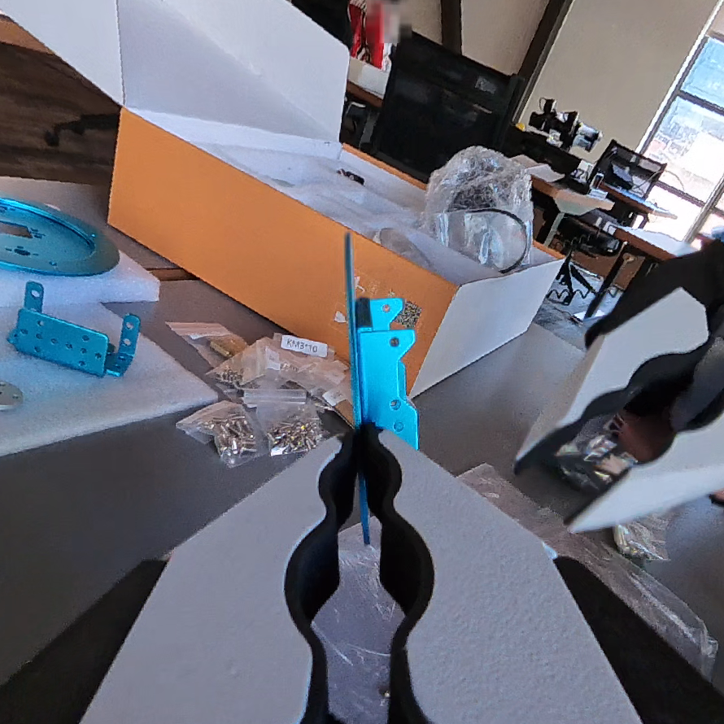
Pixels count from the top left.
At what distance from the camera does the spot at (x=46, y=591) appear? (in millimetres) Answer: 217 mm
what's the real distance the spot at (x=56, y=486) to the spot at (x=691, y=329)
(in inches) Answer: 10.3 in
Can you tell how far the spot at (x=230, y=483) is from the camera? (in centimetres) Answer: 31.1 cm
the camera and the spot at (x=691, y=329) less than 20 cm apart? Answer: no
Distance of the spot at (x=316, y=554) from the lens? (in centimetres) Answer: 9.5 cm
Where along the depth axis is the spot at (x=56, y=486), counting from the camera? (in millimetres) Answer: 265 mm
